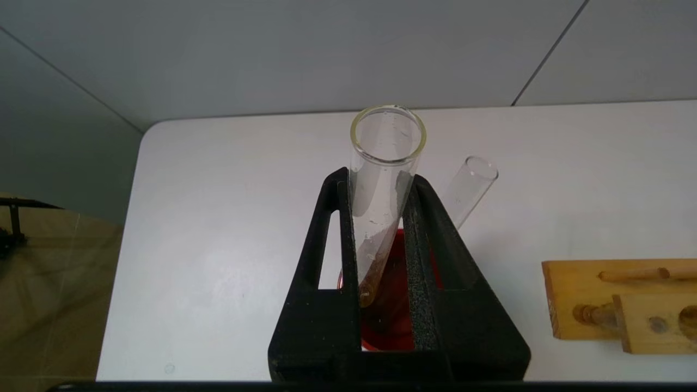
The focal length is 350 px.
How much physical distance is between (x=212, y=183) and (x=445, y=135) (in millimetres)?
243

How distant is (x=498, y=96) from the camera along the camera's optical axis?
0.343 metres

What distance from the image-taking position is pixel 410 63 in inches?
11.73

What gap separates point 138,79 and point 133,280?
0.189 metres

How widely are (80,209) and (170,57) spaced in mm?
717

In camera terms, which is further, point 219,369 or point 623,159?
point 623,159

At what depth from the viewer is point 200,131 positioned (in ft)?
1.255

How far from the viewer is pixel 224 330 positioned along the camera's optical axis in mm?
312

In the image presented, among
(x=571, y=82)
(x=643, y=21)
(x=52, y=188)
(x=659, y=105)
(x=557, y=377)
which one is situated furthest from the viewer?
(x=52, y=188)

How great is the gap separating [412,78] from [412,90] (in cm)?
1.9

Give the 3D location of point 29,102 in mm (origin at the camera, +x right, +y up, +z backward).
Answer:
(-323, 93, -357)

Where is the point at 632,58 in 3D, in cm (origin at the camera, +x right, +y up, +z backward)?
(23.9, 11.2, -28.9)

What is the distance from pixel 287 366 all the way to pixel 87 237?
143.6 centimetres

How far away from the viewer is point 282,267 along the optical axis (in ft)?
1.074

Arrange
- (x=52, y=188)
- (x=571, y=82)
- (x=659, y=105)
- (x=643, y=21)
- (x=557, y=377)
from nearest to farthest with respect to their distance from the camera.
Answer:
(x=643, y=21), (x=557, y=377), (x=571, y=82), (x=659, y=105), (x=52, y=188)

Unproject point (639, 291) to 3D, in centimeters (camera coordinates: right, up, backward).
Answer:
(23.9, -8.0, -28.2)

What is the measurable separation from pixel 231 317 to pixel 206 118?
21.4 cm

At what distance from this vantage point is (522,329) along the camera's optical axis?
0.969 ft

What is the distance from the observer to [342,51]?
0.283m

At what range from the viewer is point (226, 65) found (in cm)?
30.0

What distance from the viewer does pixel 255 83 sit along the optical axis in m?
0.327

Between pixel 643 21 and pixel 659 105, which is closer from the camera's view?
pixel 643 21

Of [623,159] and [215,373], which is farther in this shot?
[623,159]
